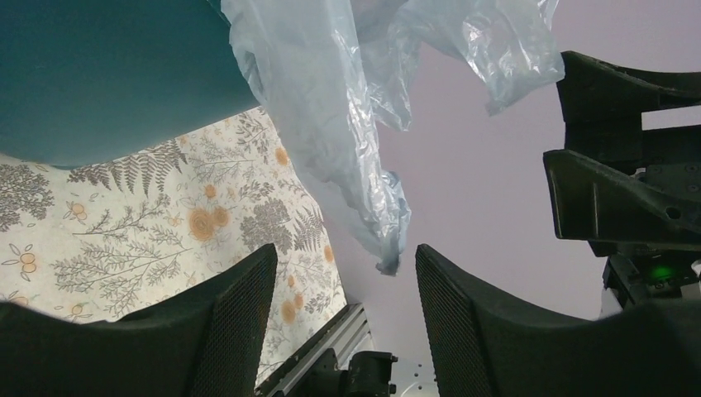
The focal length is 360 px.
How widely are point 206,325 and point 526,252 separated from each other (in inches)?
31.43

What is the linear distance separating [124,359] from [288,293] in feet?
1.914

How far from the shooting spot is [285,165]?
72.3 cm

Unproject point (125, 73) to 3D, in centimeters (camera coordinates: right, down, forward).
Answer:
(-13.0, -7.4, 20.1)

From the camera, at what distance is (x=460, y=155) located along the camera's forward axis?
786 mm

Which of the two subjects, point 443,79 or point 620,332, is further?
point 443,79

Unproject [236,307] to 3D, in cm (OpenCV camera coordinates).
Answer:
(-3.2, 2.9, 9.6)

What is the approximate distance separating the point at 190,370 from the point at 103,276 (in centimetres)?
34.4

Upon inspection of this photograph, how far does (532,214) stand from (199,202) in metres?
0.648

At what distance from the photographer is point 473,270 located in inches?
31.51

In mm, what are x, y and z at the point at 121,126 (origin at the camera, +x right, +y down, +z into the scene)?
(-166, -55, 253)

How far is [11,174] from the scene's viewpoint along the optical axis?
11.64 inches

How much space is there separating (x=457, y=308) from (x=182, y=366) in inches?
2.57

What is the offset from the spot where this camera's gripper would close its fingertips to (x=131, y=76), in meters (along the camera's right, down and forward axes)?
(-0.125, -0.091, 0.054)

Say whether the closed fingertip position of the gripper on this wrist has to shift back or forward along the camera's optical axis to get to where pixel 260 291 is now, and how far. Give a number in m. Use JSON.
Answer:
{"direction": "back", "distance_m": 0.028}

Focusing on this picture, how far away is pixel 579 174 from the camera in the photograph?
0.737ft

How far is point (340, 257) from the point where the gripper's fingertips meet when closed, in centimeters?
73.7

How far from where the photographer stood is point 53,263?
1.000 feet

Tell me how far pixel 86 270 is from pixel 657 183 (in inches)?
18.66

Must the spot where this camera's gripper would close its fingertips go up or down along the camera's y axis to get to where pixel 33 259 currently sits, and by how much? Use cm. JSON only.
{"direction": "down", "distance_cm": 2.9}

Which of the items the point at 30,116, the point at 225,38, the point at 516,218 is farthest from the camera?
the point at 516,218

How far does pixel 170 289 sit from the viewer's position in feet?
1.330

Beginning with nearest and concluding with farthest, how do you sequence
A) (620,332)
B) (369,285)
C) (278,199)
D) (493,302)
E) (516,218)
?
(620,332) < (493,302) < (278,199) < (516,218) < (369,285)

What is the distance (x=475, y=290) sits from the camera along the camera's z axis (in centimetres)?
9.5

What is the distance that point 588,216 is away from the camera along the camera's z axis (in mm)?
241

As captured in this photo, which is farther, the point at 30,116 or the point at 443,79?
the point at 443,79

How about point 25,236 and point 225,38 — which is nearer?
point 225,38
